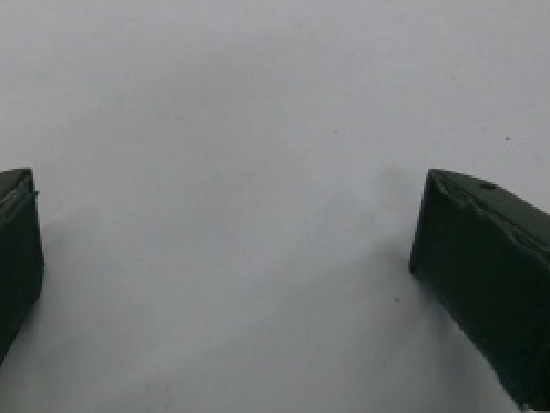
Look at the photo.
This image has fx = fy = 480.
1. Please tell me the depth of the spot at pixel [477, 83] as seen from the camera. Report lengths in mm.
139 mm.
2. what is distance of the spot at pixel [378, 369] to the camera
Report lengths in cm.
I'd estimate 10.2 cm.
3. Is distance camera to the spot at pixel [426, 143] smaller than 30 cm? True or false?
True.
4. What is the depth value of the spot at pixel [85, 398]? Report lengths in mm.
Approximately 89 mm.
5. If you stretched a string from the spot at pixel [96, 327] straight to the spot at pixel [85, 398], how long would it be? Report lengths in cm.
Just about 1.4 cm.
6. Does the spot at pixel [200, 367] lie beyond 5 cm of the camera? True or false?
True.
